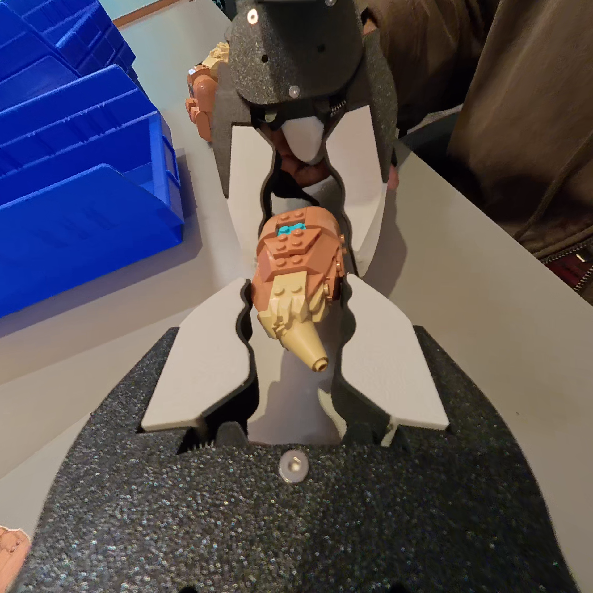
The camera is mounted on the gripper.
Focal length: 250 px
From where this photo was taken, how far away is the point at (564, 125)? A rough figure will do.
Approximately 17cm.
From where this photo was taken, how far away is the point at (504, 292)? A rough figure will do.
Approximately 18cm.
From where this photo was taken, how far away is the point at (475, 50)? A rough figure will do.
Approximately 25cm.
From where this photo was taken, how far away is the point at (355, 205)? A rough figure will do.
Approximately 14cm.
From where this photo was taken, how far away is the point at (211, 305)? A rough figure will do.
Approximately 10cm.
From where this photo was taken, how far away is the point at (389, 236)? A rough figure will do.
Approximately 23cm.
